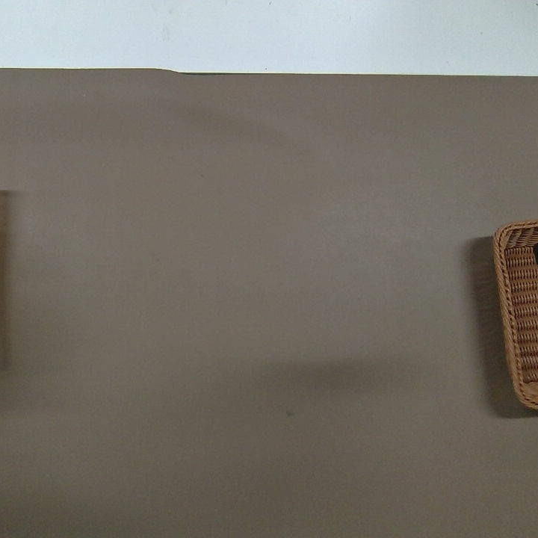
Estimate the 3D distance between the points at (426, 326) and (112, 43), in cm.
74.9
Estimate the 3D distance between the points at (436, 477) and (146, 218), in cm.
64.7
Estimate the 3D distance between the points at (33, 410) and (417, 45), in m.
0.938
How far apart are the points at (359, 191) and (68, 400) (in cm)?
61.5
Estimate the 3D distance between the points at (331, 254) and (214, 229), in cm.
20.7
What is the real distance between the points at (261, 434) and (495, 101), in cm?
72.7
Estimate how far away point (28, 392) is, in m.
0.850
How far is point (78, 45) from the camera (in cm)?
93.6
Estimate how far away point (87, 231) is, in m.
0.888
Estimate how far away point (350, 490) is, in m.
0.835
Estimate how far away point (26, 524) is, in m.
0.819
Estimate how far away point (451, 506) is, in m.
0.830
